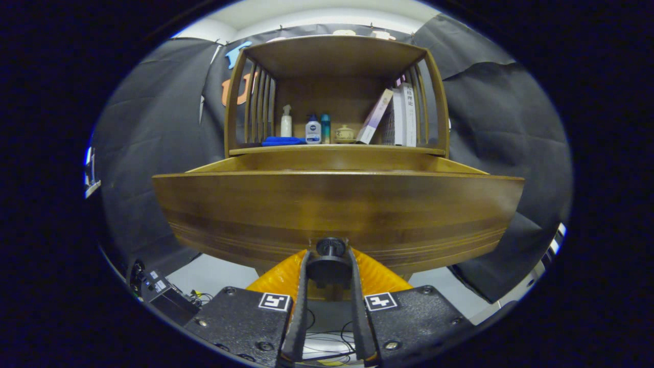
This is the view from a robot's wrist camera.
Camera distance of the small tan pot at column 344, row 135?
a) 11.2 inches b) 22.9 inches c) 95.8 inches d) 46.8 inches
b
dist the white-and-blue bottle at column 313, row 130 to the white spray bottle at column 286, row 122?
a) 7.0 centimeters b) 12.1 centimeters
b
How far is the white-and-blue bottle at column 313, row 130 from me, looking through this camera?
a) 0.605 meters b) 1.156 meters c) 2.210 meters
a
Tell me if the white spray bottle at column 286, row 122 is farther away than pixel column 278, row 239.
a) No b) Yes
b
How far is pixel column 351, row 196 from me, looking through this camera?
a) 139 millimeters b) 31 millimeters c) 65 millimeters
a
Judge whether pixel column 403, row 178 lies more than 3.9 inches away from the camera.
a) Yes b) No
a
